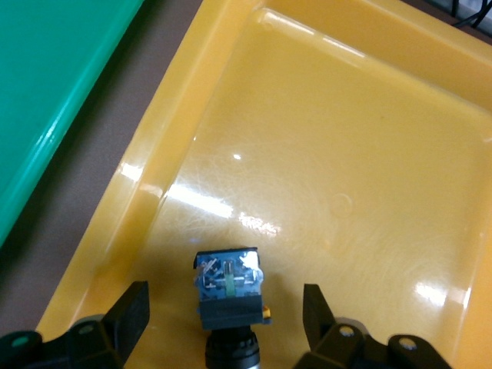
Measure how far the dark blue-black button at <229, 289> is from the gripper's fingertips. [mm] 10
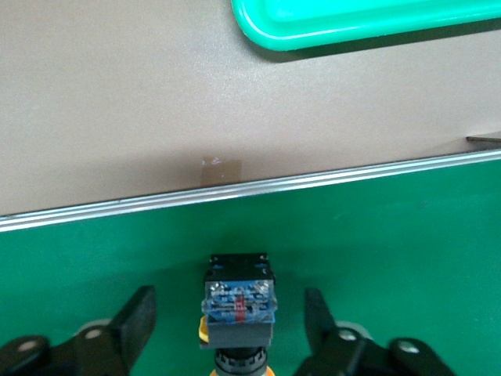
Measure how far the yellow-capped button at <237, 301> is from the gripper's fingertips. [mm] 27
